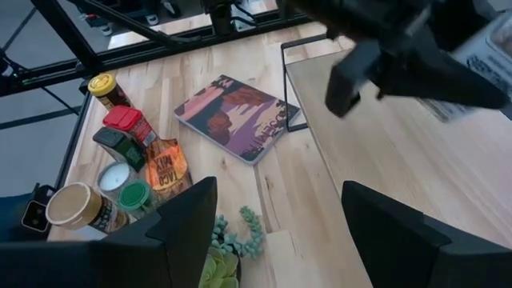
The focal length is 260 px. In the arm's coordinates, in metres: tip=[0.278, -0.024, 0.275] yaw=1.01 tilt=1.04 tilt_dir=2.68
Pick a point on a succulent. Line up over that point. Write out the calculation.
Succulent: pixel (219, 269)
Where the gripper would land: below the image
Offset right in the image ~ -0.087 m
Offset up in the image ~ 0.018 m
Image right, in the arm's axes = (cos(yaw), sin(yaw)) = (cos(1.01), sin(1.01)) = (0.532, 0.847)
Image up, in the arm's axes = (-sin(yaw), cos(yaw)) = (-0.847, 0.532)
Move = offset right * image right + offset up * image up = -0.087 * (0.532, 0.847) + 0.018 * (-0.847, 0.532) = (-0.062, -0.064) m
Target = tip + move = (0.278, -0.024) + (-0.062, -0.064) = (0.216, -0.088) m
Length of the move = sqrt((-0.062)**2 + (-0.064)**2) = 0.089 m
Lined up before moving (within 0.02 m)? 0.089 >= 0.02, so no
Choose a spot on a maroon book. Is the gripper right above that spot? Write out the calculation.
Maroon book: pixel (232, 112)
Where the gripper would land: below the image
Offset right in the image ~ -0.106 m
Offset up in the image ~ 0.328 m
Image right, in the arm's axes = (cos(yaw), sin(yaw)) = (cos(1.01), sin(1.01)) = (0.532, 0.847)
Image up, in the arm's axes = (-sin(yaw), cos(yaw)) = (-0.847, 0.532)
Move = offset right * image right + offset up * image up = -0.106 * (0.532, 0.847) + 0.328 * (-0.847, 0.532) = (-0.334, 0.085) m
Target = tip + move = (0.278, -0.024) + (-0.334, 0.085) = (-0.056, 0.061) m
Length of the move = sqrt((-0.334)**2 + 0.085**2) = 0.345 m
Lined up (within 0.02 m)? 0.345 >= 0.02, so no
